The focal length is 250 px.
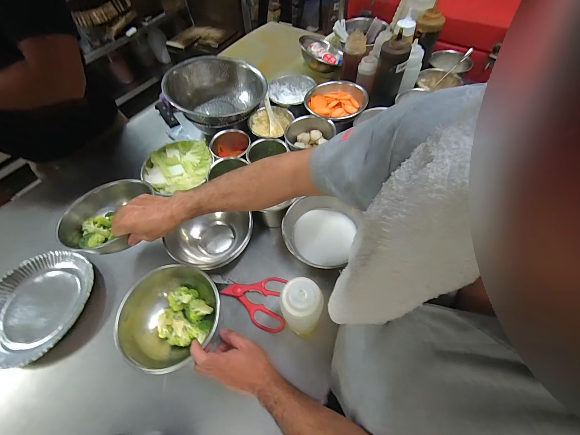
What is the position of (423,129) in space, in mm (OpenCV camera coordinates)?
(123, -81, 233)

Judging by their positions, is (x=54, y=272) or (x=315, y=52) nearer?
(x=54, y=272)

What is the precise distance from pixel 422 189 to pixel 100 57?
7.900ft

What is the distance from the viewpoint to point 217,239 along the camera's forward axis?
555 millimetres

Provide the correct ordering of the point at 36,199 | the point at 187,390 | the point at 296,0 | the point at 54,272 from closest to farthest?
the point at 187,390 < the point at 54,272 < the point at 36,199 < the point at 296,0

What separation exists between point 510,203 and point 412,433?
0.21m

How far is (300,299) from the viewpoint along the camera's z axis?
34.3 centimetres

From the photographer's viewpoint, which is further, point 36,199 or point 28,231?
point 36,199

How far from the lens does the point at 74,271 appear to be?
53.9cm

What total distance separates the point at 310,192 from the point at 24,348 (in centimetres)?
59.2

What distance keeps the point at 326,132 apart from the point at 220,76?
368 mm

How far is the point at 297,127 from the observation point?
63.2 cm

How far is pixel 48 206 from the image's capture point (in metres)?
0.67

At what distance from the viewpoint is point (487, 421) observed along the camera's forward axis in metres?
0.16

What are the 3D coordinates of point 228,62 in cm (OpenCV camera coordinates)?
(-17.9, -44.8, 73.1)

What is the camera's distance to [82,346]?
48.5cm

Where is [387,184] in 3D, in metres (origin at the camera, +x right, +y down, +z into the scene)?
(0.097, -0.033, 0.253)

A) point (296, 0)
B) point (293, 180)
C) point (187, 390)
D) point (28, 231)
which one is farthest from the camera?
point (296, 0)

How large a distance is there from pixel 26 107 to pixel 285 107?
59.1cm

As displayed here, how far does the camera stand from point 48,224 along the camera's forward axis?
626 mm

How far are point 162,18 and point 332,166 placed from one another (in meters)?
2.40

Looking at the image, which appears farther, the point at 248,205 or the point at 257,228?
the point at 257,228

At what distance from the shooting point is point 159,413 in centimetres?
42.5
